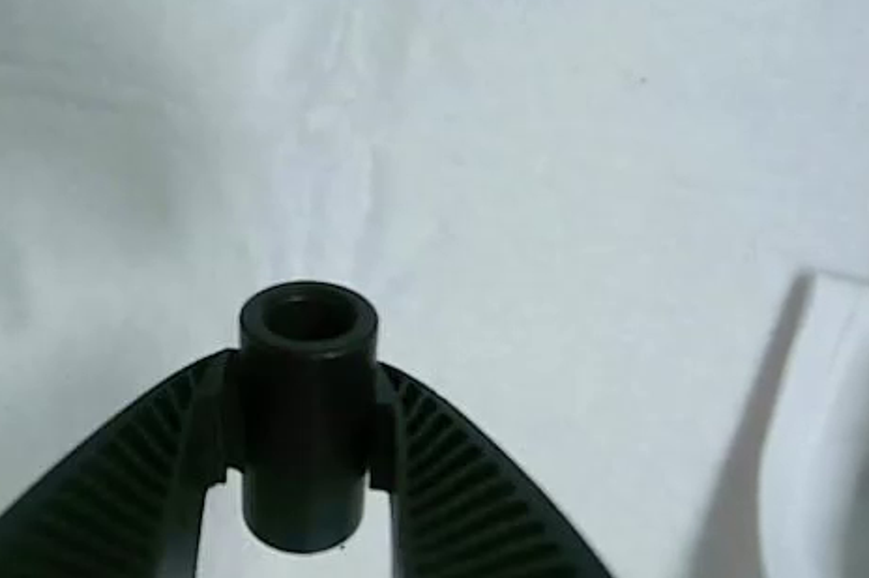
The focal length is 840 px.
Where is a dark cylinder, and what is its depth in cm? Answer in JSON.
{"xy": [306, 358], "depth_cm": 11.7}
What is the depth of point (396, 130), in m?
0.171
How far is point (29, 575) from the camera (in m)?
0.085
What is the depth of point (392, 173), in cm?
17.3
